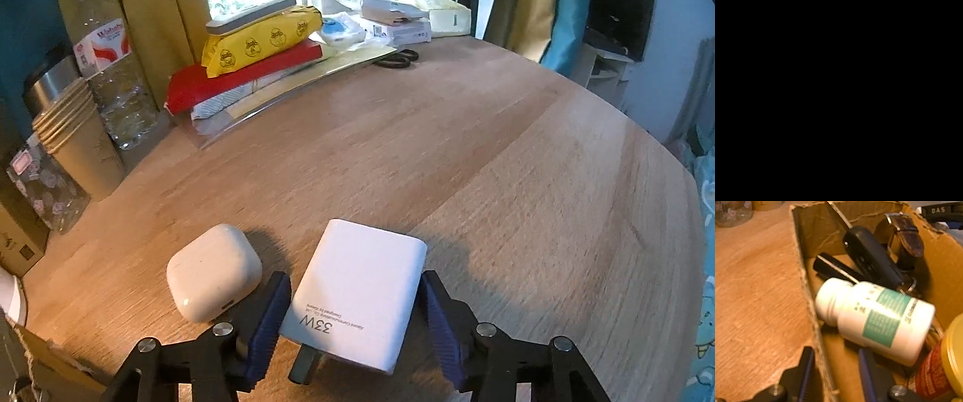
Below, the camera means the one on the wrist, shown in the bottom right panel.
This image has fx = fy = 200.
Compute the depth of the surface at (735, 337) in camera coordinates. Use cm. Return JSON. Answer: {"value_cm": 13.9}
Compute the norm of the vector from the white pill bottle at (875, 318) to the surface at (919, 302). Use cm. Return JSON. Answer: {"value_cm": 3.1}
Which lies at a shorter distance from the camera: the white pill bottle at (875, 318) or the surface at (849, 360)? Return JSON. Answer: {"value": "white pill bottle at (875, 318)"}
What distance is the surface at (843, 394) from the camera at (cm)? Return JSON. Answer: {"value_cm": 12.2}
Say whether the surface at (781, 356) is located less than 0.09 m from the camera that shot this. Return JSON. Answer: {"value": false}
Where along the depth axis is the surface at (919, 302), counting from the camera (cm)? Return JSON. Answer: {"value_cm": 11.9}
